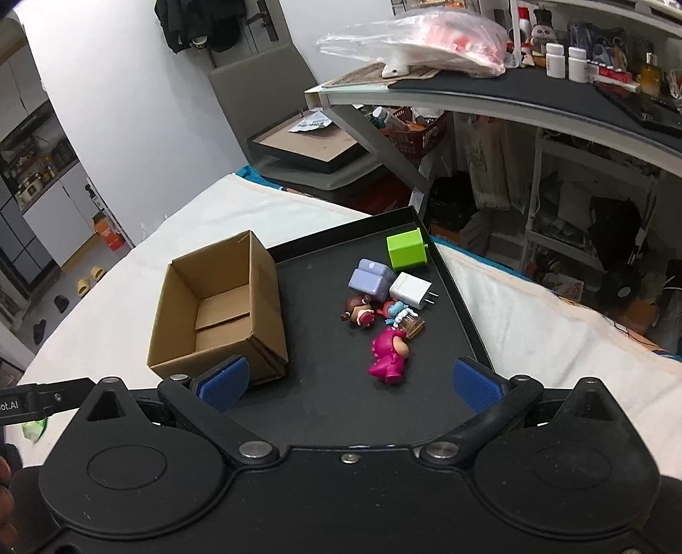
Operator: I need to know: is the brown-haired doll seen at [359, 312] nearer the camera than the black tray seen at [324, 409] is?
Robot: no
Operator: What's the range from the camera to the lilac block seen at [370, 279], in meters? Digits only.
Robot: 0.395
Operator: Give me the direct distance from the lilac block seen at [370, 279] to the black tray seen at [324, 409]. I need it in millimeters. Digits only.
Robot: 166
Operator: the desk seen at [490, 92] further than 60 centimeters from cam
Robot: no
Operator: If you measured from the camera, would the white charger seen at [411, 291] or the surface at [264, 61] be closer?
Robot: white charger seen at [411, 291]
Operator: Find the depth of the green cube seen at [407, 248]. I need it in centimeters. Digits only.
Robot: 40.6
